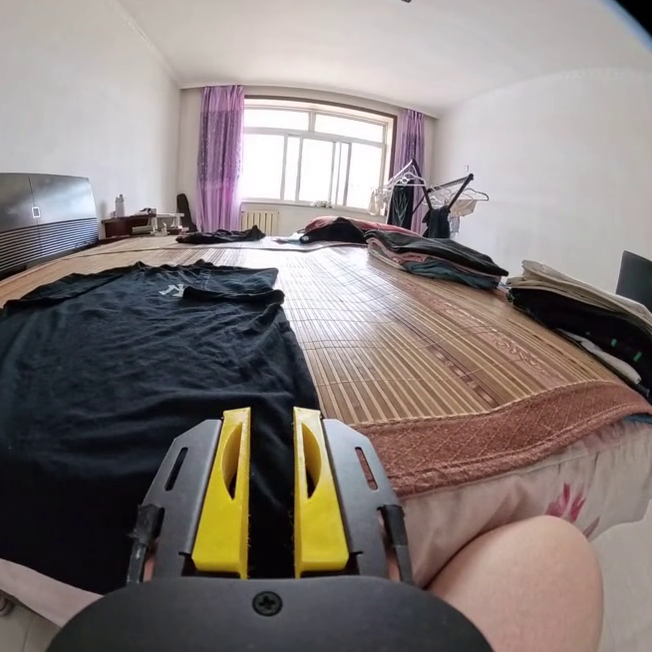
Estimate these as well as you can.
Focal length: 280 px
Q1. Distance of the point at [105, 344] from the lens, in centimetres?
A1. 52.8 centimetres

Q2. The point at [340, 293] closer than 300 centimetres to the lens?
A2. Yes

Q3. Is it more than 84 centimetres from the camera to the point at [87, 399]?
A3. No

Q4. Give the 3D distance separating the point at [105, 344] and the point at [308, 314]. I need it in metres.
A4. 0.570 metres

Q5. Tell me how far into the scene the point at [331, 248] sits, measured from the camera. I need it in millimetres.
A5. 2317 millimetres

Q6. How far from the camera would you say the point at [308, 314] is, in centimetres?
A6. 85.8 centimetres

